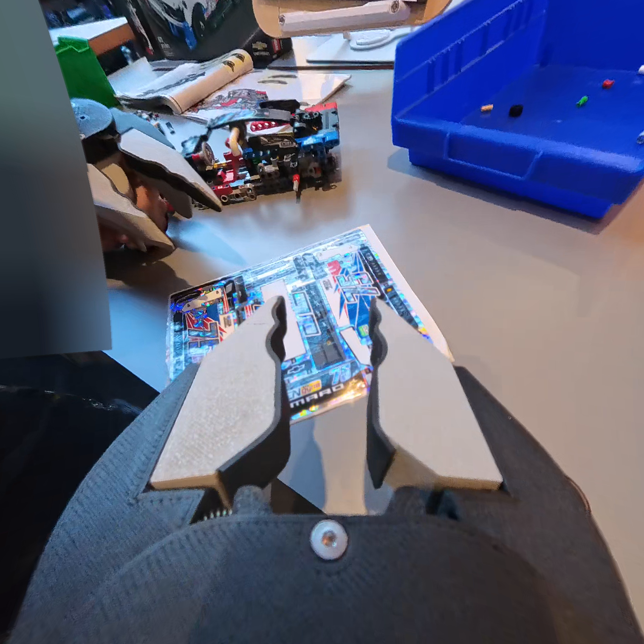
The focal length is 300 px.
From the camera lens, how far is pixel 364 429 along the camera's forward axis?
0.606 feet

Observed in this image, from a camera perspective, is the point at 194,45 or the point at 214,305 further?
the point at 194,45

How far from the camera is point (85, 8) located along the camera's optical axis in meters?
2.76

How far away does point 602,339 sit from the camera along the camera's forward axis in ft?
0.61

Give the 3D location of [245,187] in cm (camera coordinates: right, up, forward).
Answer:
(-8.5, 15.1, 34.9)

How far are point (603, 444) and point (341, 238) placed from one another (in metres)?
0.24

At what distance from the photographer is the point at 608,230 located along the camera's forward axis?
9.20 inches

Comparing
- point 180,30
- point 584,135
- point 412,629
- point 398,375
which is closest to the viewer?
point 412,629

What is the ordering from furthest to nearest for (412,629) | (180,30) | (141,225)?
(180,30), (141,225), (412,629)

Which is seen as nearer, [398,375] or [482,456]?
[482,456]

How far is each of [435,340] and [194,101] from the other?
2.056 feet

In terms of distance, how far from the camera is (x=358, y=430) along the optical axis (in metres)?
0.18

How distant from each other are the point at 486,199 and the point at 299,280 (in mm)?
188

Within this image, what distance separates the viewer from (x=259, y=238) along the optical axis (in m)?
0.32

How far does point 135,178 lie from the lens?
0.28 metres

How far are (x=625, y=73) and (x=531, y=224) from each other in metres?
0.28

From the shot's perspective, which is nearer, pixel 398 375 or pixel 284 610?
pixel 284 610

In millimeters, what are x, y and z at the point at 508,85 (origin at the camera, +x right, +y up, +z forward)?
(236, 297, 388)

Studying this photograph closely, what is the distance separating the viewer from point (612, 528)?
13.6 centimetres

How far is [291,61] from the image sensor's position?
631 millimetres

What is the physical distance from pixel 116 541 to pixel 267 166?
37.3 centimetres

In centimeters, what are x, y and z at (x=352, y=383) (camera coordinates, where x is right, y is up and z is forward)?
(2.1, -4.1, 20.4)

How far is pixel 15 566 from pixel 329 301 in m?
0.30
